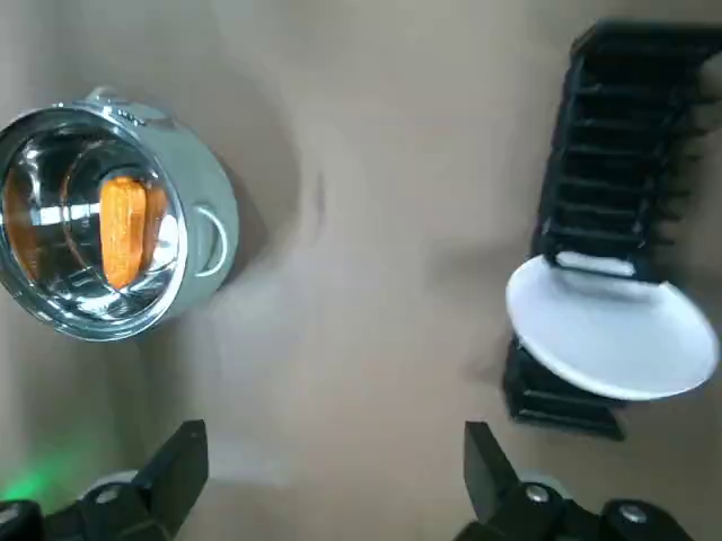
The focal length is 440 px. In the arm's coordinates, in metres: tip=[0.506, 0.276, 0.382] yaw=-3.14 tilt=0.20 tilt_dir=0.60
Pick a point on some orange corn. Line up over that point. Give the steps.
Orange corn: at (124, 202)
Where the gripper would land: (408, 246)
Gap right in the image ≈ -0.305 m
Gap up in the image ≈ 0.058 m
Image right, in the arm's axes = (cos(yaw), sin(yaw)) = (cos(-3.14), sin(-3.14)) = (-1.000, -0.002)
Image up, in the arm's axes = (-sin(yaw), cos(yaw)) = (0.002, -1.000)
Move = gap right · image right + gap up · image up = -0.305 · (-1.000, -0.002) + 0.058 · (0.002, -1.000) = (0.305, -0.057) m
Goal = tip + move = (0.506, 0.276) + (0.305, -0.057) = (0.811, 0.219) m
Length of the move = √(0.305² + (-0.057)²) = 0.310 m
Lined up before the move (within 0.02 m)? 0.310 ≥ 0.02, so no
